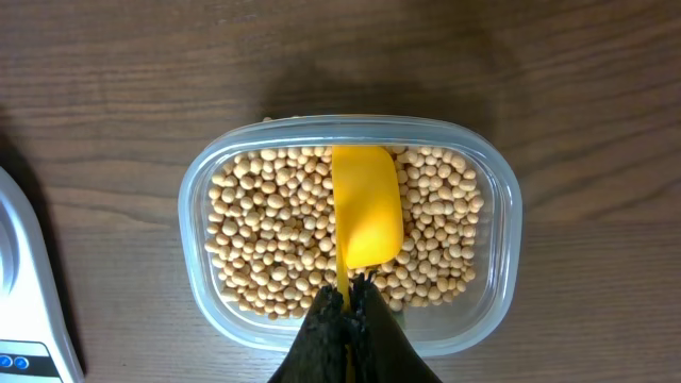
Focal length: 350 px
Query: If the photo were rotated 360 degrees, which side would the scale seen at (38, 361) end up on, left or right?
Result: left
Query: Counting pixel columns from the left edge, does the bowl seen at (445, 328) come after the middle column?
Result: yes
